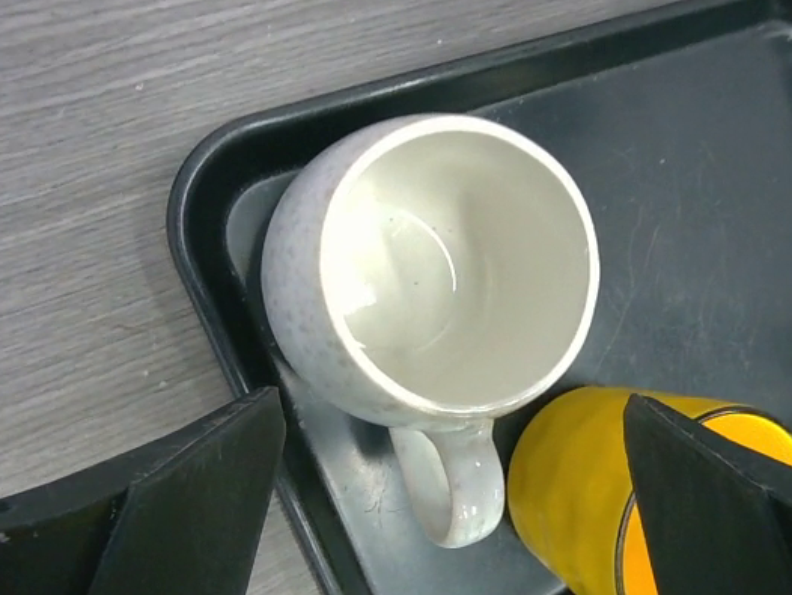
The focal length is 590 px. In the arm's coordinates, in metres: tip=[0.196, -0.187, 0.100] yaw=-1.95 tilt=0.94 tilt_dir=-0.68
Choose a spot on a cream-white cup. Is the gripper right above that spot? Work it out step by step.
Cream-white cup: pixel (428, 276)
Going straight down, the gripper lands at: (450, 401)
Gap right in the image ≈ 0.019 m (as if seen from straight overhead; perspective puts the point's pixel left of the landing spot)
Gap up in the image ≈ 0.039 m
Image right, in the arm's axes = (cos(yaw), sin(yaw)) = (cos(-1.95), sin(-1.95)) = (-0.370, -0.929)
Image up, in the arm's axes = (-sin(yaw), cos(yaw)) = (0.929, -0.370)
Move = gap right × image right + gap up × image up = 0.019 × (-0.370, -0.929) + 0.039 × (0.929, -0.370) = (0.029, -0.032) m
Goal = tip + move = (0.196, -0.187) + (0.029, -0.032) = (0.225, -0.219) m
Length of the move = √(0.029² + (-0.032)²) = 0.043 m
Lined up (within 0.02 m)? 0.043 ≥ 0.02, so no
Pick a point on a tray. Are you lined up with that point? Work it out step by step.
Tray: pixel (717, 128)
Going straight down, the gripper lands at: (450, 401)
Gap right in the image ≈ 0.171 m
Gap up in the image ≈ 0.120 m
Image right, in the arm's axes = (cos(yaw), sin(yaw)) = (cos(-1.95), sin(-1.95)) = (-0.370, -0.929)
Image up, in the arm's axes = (-sin(yaw), cos(yaw)) = (0.929, -0.370)
Move = gap right × image right + gap up × image up = 0.171 × (-0.370, -0.929) + 0.120 × (0.929, -0.370) = (0.048, -0.203) m
Goal = tip + move = (0.196, -0.187) + (0.048, -0.203) = (0.244, -0.390) m
Length of the move = √(0.048² + (-0.203)²) = 0.209 m
Lined up (within 0.02 m)? 0.209 ≥ 0.02, so no
